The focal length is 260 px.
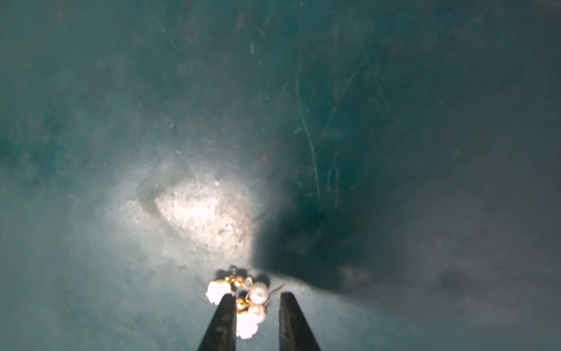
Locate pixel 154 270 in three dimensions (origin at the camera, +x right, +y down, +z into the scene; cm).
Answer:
(-6.2, 4.3, 12.3)

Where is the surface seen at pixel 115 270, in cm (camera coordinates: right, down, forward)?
(-8.4, 4.5, 12.5)

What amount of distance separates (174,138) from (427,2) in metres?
0.10

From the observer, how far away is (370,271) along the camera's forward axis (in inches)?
4.50

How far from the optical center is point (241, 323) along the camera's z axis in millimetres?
118

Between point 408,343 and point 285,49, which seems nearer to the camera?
point 285,49

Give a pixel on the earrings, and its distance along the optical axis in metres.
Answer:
(245, 305), 0.117 metres

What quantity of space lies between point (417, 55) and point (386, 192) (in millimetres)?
46

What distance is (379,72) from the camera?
96 mm

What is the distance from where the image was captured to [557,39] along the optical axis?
9.1 centimetres

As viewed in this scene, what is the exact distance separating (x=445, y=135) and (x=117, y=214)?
5.49 inches

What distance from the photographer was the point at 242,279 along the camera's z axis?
0.12 m

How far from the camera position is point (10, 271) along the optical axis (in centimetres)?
13.1

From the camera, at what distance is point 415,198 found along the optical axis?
0.11 m

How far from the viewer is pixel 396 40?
0.307ft

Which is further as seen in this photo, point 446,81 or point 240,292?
point 240,292

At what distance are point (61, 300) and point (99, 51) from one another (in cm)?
12.6
